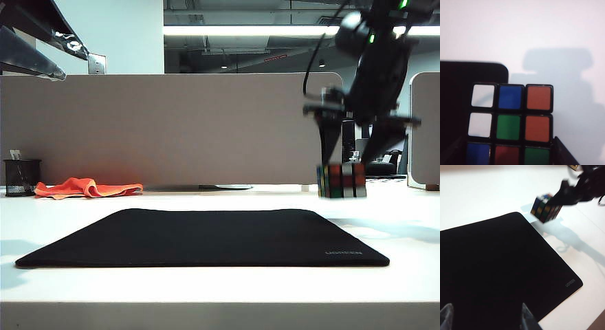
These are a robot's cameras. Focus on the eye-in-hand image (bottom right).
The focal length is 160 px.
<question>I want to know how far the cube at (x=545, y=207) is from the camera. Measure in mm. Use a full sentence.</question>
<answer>The range from the camera to the cube at (x=545, y=207) is 424 millimetres.</answer>
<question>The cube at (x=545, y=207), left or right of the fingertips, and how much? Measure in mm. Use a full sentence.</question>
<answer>Measured left/right from the fingertips, the cube at (x=545, y=207) sits 126 millimetres right.</answer>
